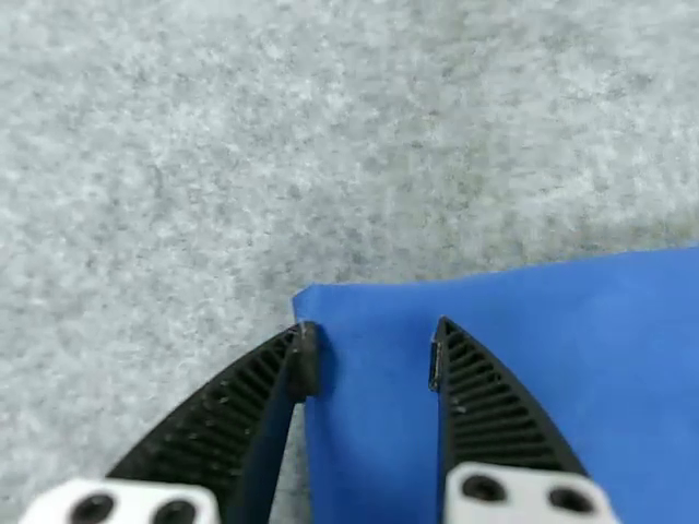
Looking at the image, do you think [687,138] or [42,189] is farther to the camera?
[687,138]

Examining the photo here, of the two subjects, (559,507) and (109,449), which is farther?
(109,449)

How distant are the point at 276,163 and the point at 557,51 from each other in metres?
0.101

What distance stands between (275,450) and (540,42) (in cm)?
14.9

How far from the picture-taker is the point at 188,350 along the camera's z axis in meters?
0.135

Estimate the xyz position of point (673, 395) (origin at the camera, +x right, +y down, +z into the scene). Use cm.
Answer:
(9.7, 4.1, 14.4)

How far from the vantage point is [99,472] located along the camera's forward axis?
5.04 inches

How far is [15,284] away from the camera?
0.128 metres

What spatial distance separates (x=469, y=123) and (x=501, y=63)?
0.024 meters

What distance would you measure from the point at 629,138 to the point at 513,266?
6.2cm

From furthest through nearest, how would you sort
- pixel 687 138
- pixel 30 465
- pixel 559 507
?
pixel 687 138, pixel 30 465, pixel 559 507

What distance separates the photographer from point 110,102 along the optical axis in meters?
0.136

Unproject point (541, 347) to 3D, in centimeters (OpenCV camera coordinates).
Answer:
(5.7, 2.6, 14.0)

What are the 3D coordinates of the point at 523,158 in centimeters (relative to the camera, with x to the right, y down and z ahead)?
(5.9, -3.1, 15.9)

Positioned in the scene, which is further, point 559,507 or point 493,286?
point 493,286

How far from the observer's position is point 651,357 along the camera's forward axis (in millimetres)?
144

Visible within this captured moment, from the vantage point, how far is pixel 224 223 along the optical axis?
13.9 centimetres

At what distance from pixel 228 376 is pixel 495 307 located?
7.5 centimetres

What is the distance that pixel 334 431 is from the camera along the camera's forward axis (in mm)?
129

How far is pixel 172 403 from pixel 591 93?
161 millimetres

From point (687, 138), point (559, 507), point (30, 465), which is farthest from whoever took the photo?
point (687, 138)

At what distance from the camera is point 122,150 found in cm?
13.5

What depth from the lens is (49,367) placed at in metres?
0.128
